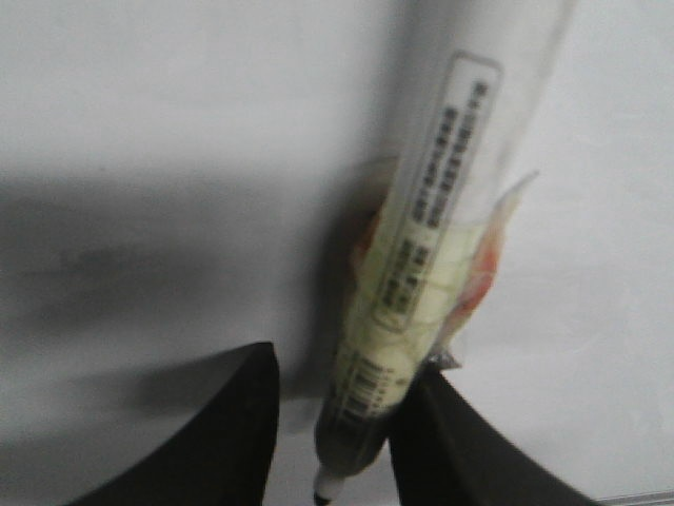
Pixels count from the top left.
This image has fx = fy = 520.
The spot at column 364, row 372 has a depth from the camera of nine centimetres.
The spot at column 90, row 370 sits eleven centimetres from the camera.
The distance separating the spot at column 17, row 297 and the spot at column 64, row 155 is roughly three centimetres.
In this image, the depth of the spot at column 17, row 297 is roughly ten centimetres.
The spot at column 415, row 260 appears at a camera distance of seven centimetres.
